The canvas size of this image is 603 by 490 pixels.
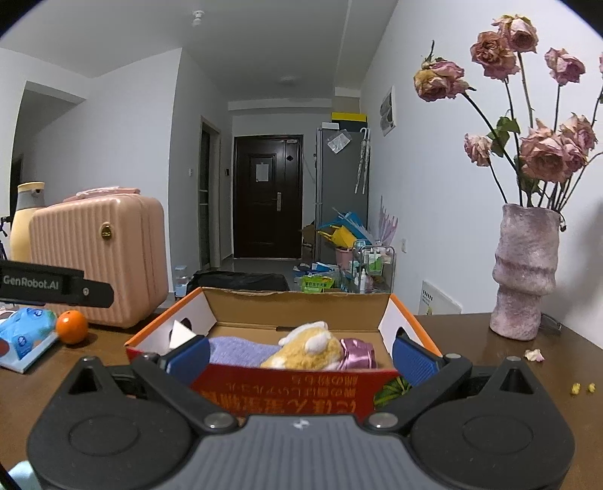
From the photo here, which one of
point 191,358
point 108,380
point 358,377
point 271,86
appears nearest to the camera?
point 108,380

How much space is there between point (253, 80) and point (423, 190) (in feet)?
10.31

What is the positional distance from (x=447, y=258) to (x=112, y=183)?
10.044 ft

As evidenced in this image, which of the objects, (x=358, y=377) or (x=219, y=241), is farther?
(x=219, y=241)

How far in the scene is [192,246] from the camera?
321.0 cm

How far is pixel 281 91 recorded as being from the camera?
3.63 metres

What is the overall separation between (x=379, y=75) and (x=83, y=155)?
10.707 feet

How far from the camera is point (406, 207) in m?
1.70

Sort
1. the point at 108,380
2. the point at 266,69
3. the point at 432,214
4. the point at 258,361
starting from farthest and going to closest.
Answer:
the point at 266,69
the point at 432,214
the point at 258,361
the point at 108,380

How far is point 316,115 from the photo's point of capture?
4.23 metres

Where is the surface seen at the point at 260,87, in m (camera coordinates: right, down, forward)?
(-0.610, -2.738, 3.481)

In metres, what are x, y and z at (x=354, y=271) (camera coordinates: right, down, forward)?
(0.421, -0.010, 2.229)

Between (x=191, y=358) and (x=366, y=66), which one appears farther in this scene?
(x=366, y=66)

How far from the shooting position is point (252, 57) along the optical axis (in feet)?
8.26

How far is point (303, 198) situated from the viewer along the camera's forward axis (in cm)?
463.8

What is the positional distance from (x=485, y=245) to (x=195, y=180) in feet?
10.27

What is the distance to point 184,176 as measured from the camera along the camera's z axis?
9.112 feet

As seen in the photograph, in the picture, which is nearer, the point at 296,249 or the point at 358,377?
the point at 358,377

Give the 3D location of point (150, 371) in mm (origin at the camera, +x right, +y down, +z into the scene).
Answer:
(-47, 30, 74)

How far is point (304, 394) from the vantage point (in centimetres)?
24.3

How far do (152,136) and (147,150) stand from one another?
14.6 cm

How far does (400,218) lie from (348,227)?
745 millimetres

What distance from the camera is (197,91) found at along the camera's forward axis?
2705mm
